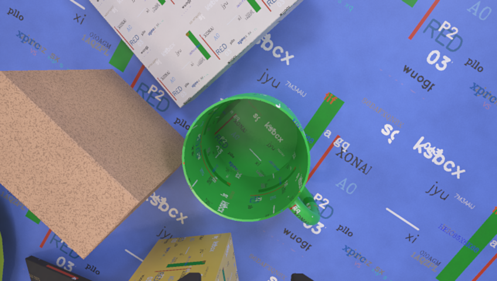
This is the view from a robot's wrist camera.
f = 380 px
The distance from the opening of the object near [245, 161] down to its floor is 9cm.
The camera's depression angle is 78 degrees.
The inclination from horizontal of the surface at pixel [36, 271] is 32 degrees.
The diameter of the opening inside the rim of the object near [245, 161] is 8cm.
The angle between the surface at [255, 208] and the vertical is 1 degree.
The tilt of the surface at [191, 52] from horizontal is 16 degrees.
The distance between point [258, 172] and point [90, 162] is 16cm.
